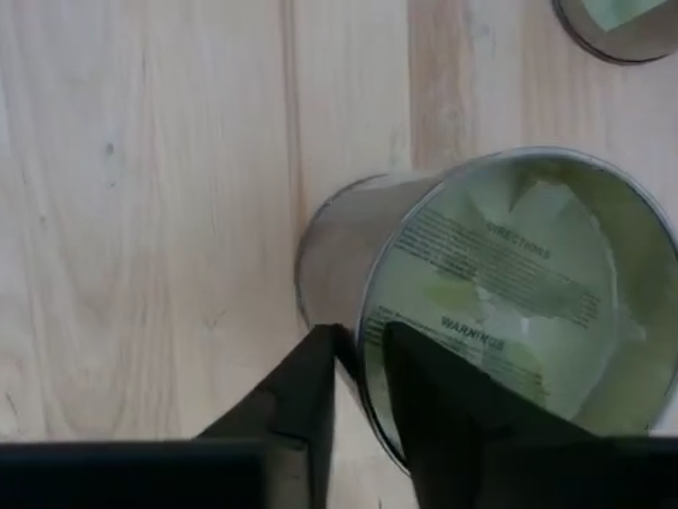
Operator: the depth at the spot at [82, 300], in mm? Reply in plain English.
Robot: Measured from the camera, the spot at [82, 300] is 155 mm away.
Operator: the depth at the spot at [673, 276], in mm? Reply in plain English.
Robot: Measured from the camera, the spot at [673, 276] is 112 mm away.
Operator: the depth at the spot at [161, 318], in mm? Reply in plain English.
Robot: Measured from the camera, the spot at [161, 318] is 162 mm away.
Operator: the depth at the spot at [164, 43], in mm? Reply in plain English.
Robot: Measured from the camera, the spot at [164, 43] is 152 mm away.
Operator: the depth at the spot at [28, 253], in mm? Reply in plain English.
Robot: Measured from the camera, the spot at [28, 253] is 150 mm away.
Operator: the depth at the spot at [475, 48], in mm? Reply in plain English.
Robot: Measured from the camera, the spot at [475, 48] is 175 mm away.
